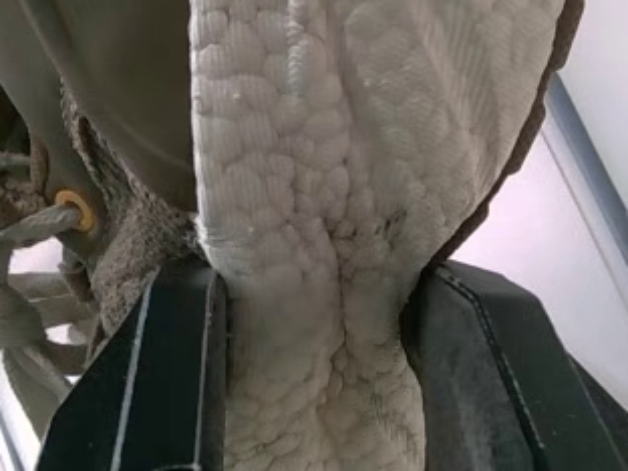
What depth does the camera see the spot at <162, 325> at (cm)?
7.4 cm
Length of the straight line joining the spot at <270, 232> and the spot at <518, 17> (cm)?
3.6 cm
Where along the depth axis is the spot at <270, 232>, counting from the camera (cm)?
8.4 cm
What distance is the spot at <550, 437> from the camera at (cm)?
6.7 cm
How far away from the viewer does the spot at <355, 65> sit (cm)?
8.0 cm
Need depth of the spot at <286, 212> from the camera. Use cm.
8.4 cm
